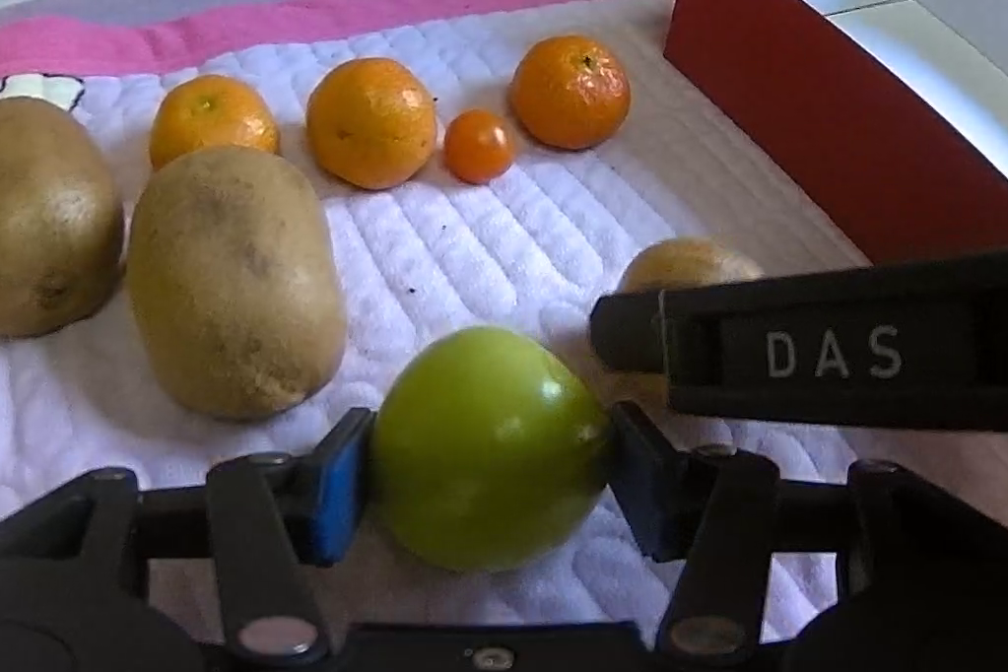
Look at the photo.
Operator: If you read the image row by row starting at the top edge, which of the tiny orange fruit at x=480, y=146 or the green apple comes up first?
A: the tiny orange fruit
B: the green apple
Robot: A: the tiny orange fruit
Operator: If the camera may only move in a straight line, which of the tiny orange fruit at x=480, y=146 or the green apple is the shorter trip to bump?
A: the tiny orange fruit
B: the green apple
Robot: B: the green apple
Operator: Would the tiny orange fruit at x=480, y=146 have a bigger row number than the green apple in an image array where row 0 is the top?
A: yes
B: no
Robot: B: no
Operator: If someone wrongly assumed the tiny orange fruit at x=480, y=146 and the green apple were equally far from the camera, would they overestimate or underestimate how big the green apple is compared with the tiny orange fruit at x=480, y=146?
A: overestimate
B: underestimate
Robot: A: overestimate
